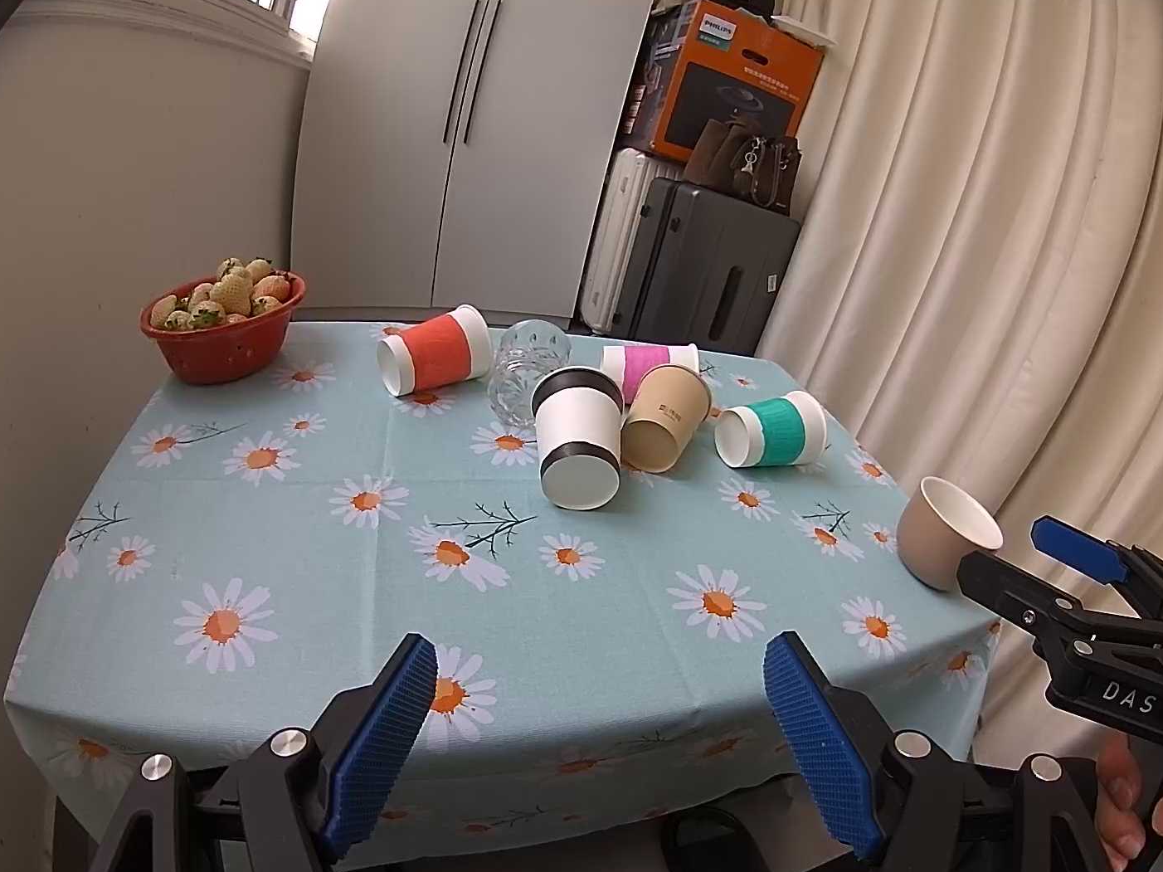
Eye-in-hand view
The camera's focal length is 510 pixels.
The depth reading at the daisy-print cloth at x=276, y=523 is 11.2 in.
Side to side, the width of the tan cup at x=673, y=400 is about 2.2 in.
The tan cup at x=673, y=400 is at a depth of 16.3 in.
